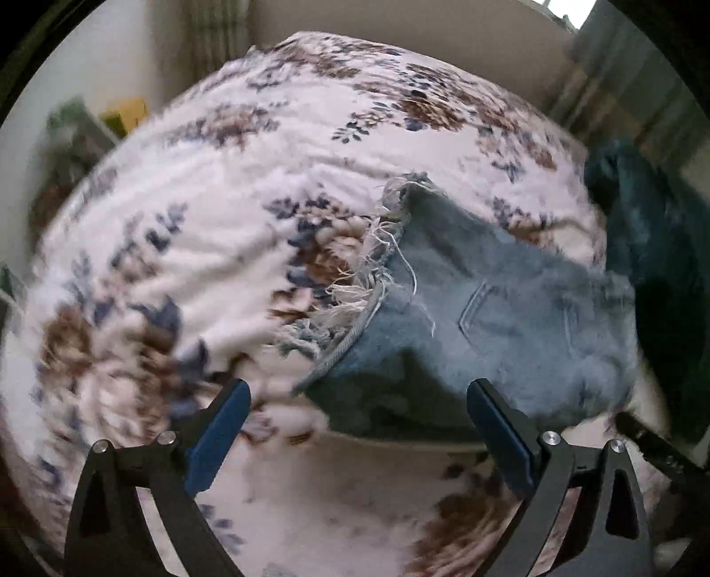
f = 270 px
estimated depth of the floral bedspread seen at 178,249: 32.7 centimetres
